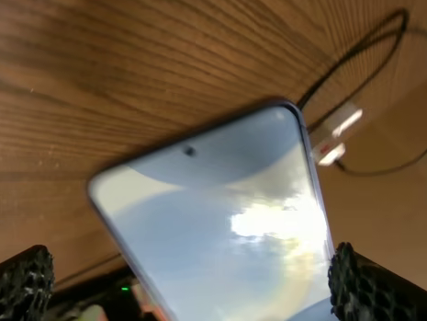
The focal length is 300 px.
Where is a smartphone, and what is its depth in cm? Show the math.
Position in the image: (222, 219)
Edges: (124, 255), (322, 207)
Span in pixels = √((322 - 124)² + (255 - 207)²) = 204 px
Real span ≈ 7.7 cm
Distance = focal length · real span / span in pixels = 300 · 7.7 / 204 = 11.3 cm
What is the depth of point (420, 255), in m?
0.767
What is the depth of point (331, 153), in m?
0.498
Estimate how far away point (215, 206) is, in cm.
10.7
